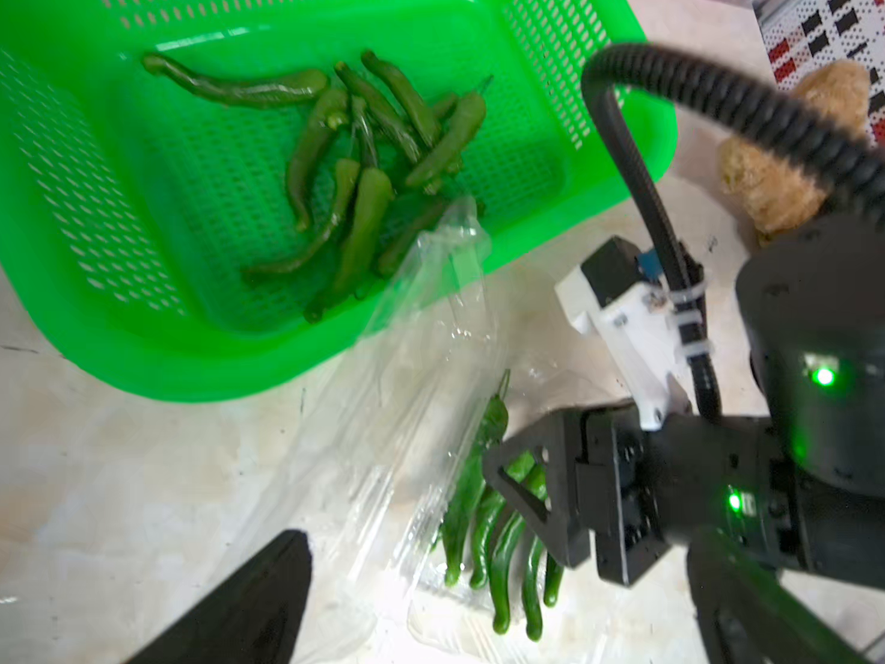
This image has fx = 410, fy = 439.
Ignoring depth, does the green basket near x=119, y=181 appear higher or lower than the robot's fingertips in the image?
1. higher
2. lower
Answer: 1
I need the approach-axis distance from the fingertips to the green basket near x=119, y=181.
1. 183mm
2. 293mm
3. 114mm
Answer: 1
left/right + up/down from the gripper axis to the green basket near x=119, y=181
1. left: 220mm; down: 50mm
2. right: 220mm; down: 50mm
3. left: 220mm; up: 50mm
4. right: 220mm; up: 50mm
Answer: 3
